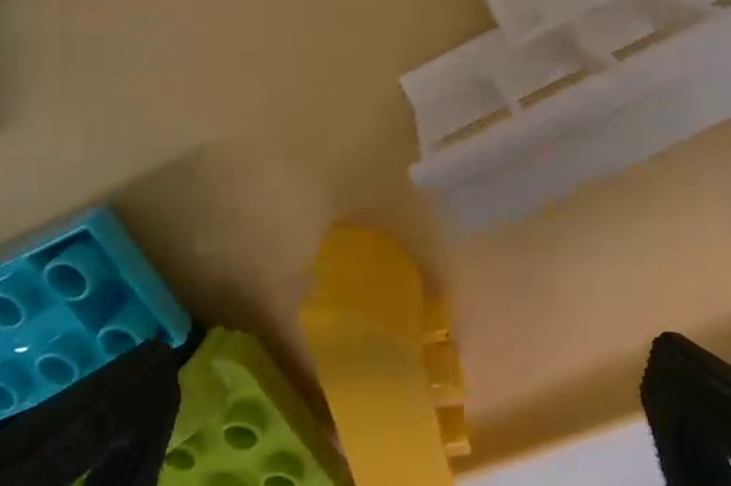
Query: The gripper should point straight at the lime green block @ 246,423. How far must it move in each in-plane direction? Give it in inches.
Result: 1.4 inches left and 1.1 inches down.
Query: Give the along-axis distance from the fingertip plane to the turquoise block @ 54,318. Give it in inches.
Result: 0.7 inches.
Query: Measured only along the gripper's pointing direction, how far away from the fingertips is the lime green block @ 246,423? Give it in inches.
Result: 0.5 inches.
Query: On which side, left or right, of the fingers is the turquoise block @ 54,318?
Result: Left.
